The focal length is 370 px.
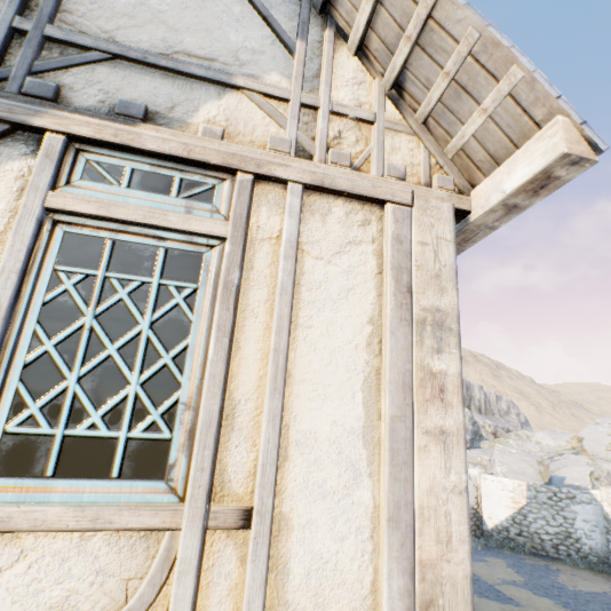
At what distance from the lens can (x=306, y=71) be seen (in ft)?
8.94

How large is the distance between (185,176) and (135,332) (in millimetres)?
943

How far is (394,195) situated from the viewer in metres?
2.39

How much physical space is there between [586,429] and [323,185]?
33078 millimetres

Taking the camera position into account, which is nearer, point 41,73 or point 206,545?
point 206,545

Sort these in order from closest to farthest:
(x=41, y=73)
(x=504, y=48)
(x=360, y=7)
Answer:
1. (x=504, y=48)
2. (x=41, y=73)
3. (x=360, y=7)

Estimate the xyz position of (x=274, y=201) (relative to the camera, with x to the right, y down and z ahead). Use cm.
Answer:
(-19, -64, 225)

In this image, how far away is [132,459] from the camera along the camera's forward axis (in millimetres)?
1756

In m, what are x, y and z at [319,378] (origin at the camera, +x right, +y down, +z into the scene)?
(0.09, 0.40, 2.02)

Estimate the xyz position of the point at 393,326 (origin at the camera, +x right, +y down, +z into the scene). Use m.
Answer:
(0.53, 0.13, 2.15)

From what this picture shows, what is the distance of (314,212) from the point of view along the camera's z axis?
229 cm

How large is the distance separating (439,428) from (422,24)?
2.55 m

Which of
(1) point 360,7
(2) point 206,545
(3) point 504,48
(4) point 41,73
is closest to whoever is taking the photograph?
(2) point 206,545

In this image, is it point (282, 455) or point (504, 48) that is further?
point (504, 48)

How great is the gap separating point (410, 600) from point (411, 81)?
3.23 meters

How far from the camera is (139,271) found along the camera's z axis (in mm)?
1986

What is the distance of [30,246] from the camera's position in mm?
1878

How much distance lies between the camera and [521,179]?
2162 mm

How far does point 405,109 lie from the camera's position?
9.11 feet

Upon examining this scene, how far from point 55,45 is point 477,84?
2679mm

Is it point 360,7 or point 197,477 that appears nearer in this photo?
point 197,477

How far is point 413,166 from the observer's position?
270 cm

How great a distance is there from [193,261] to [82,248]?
54 cm
